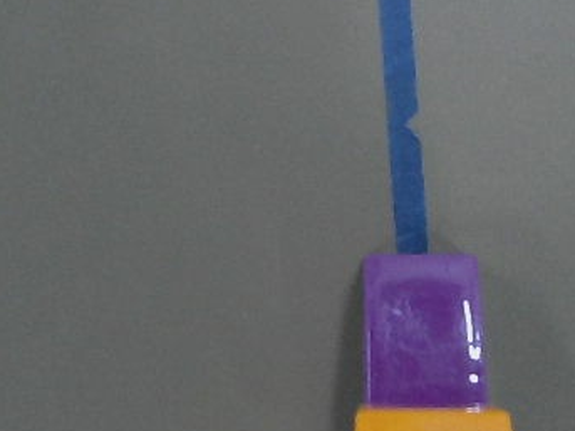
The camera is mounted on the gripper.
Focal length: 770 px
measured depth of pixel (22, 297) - 24 cm
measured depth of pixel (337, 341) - 23 cm
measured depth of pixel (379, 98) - 23 cm
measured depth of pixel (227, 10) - 24 cm
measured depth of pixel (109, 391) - 24 cm
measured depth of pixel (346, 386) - 23 cm
